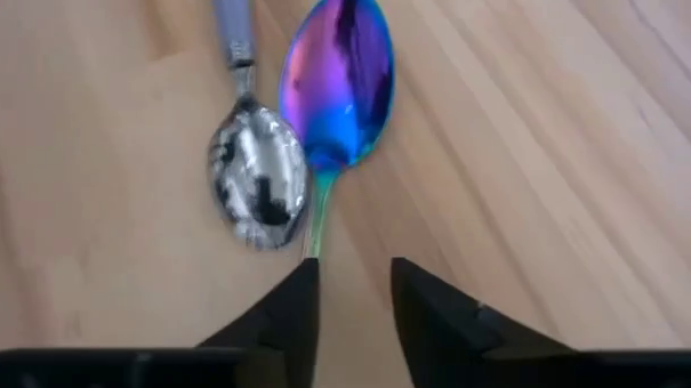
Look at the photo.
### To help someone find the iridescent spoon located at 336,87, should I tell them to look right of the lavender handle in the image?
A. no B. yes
B

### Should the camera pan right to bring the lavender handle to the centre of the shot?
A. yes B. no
B

